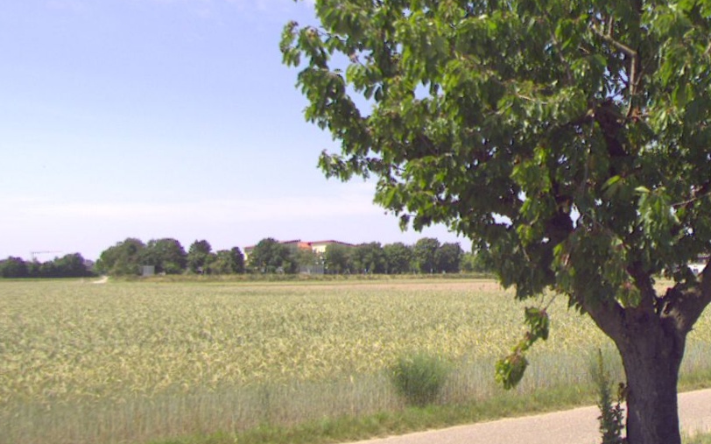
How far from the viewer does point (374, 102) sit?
612cm

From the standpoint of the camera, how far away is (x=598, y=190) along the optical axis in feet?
20.3

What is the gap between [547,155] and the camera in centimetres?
670

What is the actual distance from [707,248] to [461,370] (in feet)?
30.6

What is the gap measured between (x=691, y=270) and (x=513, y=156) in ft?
5.80

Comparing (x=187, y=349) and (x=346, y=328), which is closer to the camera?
(x=187, y=349)

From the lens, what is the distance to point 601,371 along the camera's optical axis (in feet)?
27.1

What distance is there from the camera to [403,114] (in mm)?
6113

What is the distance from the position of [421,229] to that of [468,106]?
172 centimetres

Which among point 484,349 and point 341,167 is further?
point 484,349

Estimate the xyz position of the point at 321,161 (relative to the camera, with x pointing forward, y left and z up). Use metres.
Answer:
(8.11, 0.29, 0.53)

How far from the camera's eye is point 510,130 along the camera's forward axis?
6.95 m

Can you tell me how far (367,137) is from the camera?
24.7 ft

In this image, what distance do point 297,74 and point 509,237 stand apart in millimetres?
2188

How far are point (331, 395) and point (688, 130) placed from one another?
885 centimetres

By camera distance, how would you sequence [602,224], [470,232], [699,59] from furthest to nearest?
[470,232]
[602,224]
[699,59]

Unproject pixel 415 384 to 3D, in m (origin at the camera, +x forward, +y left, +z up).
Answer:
(14.50, -1.02, -2.62)

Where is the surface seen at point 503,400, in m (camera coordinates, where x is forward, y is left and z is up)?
(14.73, -2.56, -2.97)

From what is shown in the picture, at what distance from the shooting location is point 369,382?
14.4 m

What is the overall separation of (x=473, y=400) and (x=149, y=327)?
7.21 m

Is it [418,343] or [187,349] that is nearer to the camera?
[187,349]

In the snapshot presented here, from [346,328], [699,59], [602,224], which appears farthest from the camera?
[346,328]

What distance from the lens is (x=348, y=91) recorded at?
6883 mm
